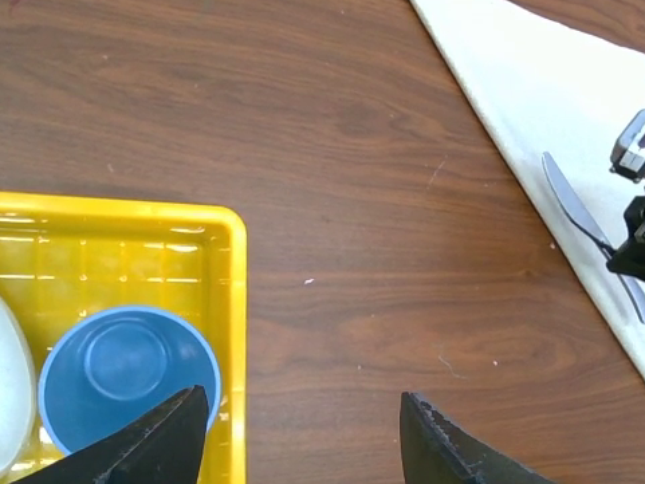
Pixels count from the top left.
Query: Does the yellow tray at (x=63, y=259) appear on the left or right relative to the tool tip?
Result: Pretty sure it's left.
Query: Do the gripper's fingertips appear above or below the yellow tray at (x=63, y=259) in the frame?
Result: The gripper's fingertips appear below the yellow tray at (x=63, y=259) in the frame.
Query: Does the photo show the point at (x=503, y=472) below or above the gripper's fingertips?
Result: The point at (x=503, y=472) appears below the gripper's fingertips in the photo.
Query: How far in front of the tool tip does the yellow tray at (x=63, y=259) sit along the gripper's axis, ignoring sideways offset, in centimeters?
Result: I'd say 19.0 cm.
